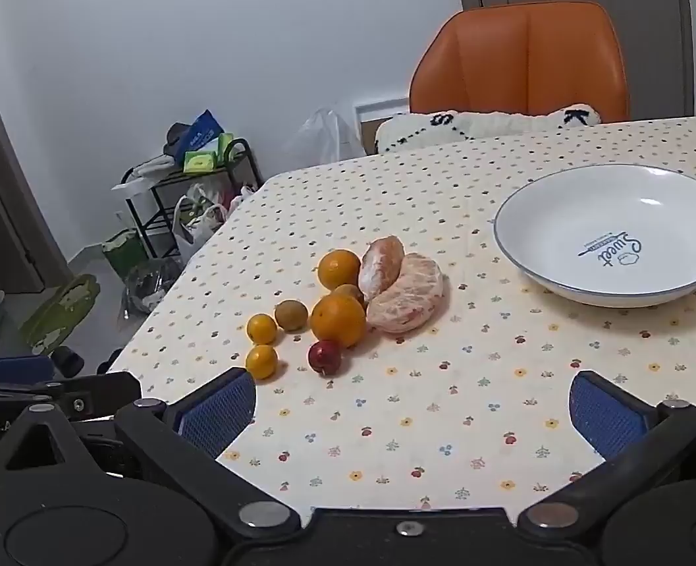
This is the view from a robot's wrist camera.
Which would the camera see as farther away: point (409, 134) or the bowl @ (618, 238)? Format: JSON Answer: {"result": "point (409, 134)"}
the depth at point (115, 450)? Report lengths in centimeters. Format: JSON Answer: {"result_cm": 8.2}
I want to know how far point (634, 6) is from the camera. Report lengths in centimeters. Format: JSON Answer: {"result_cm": 139.1}
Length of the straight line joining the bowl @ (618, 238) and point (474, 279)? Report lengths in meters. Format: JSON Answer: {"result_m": 0.135}
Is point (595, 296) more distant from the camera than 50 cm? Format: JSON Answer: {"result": false}
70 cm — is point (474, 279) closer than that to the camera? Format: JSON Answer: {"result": true}
